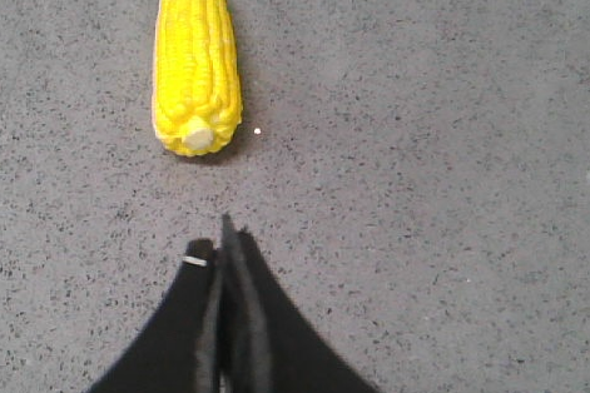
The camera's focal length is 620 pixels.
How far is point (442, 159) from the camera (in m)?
0.341
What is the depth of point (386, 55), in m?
0.403
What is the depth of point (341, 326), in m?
0.276
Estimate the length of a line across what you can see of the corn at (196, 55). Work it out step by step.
True size ≈ 4.6 cm
Endpoints: (154, 55), (234, 55)
Size in the image = 234 - 154 = 80 px
